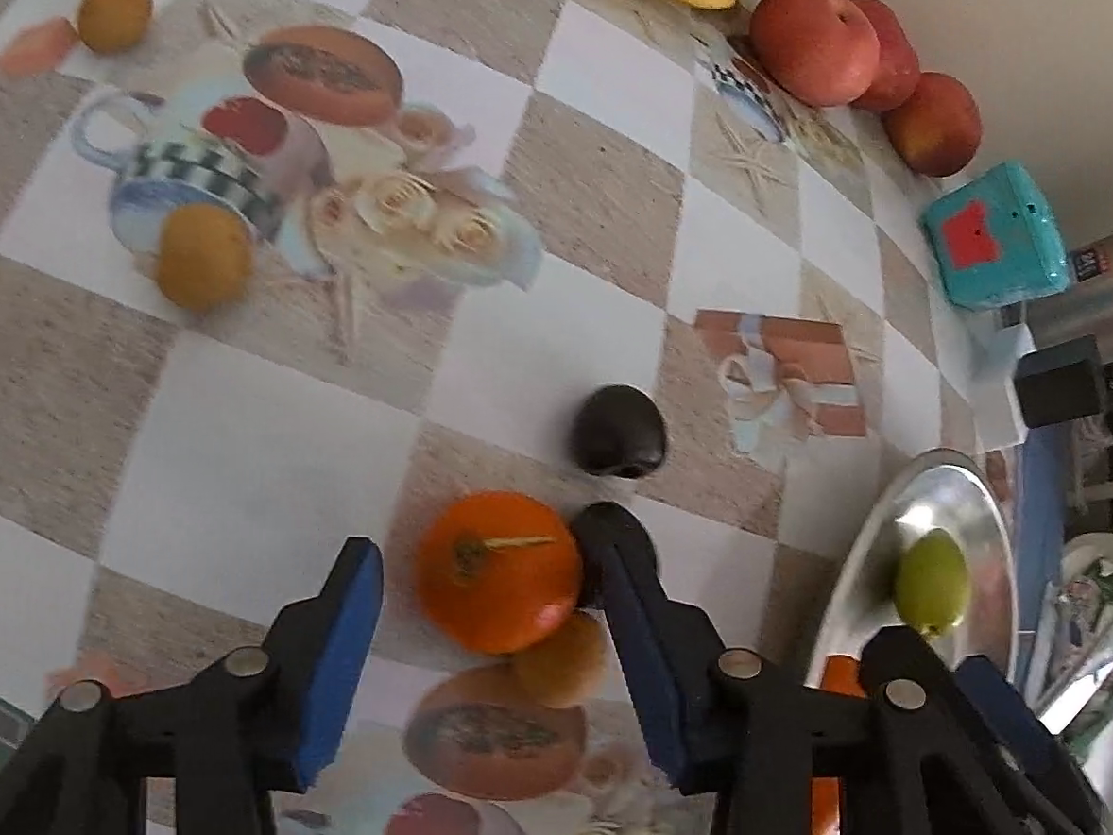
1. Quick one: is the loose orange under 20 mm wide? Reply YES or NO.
NO.
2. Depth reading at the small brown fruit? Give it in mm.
Approximately 125 mm.
